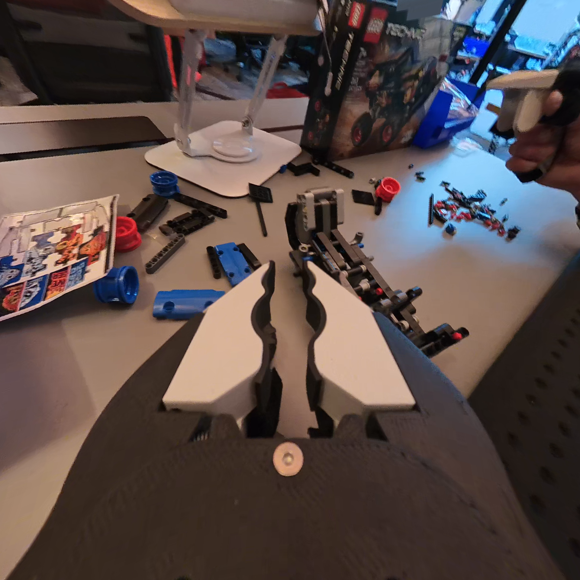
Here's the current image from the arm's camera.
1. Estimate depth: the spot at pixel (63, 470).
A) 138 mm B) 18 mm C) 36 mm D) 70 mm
A)
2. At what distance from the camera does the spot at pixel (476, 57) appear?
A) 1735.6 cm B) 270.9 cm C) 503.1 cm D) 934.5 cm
B)
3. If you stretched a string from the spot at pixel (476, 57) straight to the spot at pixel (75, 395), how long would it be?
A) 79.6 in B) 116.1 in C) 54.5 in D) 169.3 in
D)
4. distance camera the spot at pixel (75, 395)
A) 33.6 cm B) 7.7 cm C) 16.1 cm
C)
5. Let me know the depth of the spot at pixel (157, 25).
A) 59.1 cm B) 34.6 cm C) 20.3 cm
C)
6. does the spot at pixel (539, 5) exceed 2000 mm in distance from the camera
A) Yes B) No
A)
